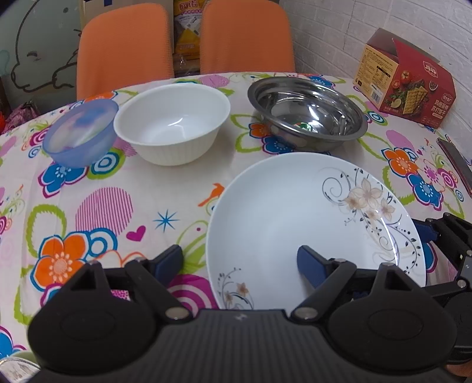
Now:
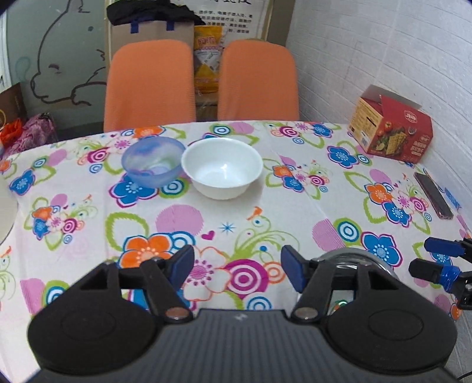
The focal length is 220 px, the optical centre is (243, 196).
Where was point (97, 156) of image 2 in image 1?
[40, 137]
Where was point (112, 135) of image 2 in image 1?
[61, 111]
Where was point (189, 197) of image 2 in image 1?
[122, 176]
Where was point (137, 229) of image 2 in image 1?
[55, 227]
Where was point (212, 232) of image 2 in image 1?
[143, 228]
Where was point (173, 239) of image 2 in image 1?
[91, 241]
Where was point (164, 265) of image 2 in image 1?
on the gripper
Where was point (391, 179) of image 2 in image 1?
[412, 144]
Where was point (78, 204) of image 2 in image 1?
[11, 198]
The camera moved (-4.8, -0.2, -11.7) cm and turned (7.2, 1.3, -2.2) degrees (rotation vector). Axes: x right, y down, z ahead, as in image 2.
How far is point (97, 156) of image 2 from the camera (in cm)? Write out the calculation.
Match in image 1: (40, 137)
Lens distortion: too large to triangulate
Estimated depth ~ 34.6 cm
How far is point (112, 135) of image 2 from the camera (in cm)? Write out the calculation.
Match in image 1: (61, 111)
Lens distortion: too large to triangulate
Estimated depth ~ 39.6 cm
